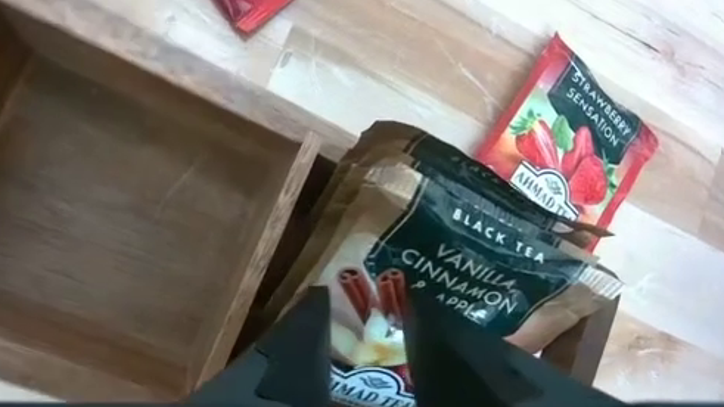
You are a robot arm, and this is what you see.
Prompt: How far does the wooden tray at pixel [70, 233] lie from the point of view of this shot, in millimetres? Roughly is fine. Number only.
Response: 129

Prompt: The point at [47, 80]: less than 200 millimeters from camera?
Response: yes

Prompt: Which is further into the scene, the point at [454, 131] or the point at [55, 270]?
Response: point at [454, 131]

